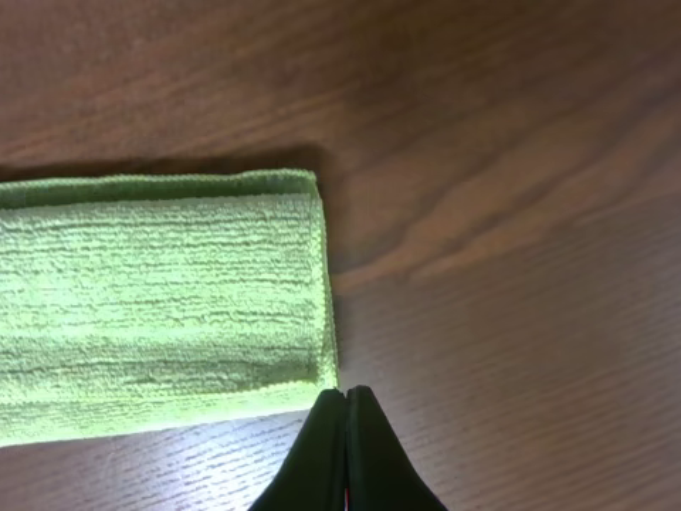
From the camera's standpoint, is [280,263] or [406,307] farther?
[406,307]

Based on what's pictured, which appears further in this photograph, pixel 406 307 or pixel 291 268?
pixel 406 307

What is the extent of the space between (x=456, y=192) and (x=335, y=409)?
14.1 centimetres

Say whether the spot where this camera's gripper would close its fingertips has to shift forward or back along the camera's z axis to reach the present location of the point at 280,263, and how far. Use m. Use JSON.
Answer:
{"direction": "forward", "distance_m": 0.089}

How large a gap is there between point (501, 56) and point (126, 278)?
18.3cm

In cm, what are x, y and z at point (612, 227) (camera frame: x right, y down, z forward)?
(12.2, -1.2, 20.5)

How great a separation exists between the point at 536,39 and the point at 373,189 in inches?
3.72

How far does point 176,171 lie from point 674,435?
260 mm

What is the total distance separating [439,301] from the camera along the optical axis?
0.677 feet

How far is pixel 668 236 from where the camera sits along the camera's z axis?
207 millimetres

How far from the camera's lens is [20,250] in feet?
0.59

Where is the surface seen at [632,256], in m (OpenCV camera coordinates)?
(0.132, 0.000, 0.207)

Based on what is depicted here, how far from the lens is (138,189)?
19.2cm

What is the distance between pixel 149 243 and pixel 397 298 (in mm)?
107

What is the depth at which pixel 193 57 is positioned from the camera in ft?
0.63

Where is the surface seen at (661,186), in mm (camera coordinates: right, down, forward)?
(144, -31, 204)

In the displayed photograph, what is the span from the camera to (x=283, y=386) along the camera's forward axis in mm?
193

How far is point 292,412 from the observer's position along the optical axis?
0.21 metres

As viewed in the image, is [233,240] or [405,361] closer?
[233,240]

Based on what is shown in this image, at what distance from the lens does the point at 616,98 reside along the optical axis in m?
0.20

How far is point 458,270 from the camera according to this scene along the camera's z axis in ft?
0.67

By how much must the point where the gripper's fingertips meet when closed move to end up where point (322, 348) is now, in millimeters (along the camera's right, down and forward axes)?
(-7, 4, 98)

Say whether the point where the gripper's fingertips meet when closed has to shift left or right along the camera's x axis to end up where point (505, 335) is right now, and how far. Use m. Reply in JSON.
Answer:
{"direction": "right", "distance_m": 0.075}

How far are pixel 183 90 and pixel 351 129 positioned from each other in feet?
0.24

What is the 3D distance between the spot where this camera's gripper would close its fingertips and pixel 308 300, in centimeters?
9.4
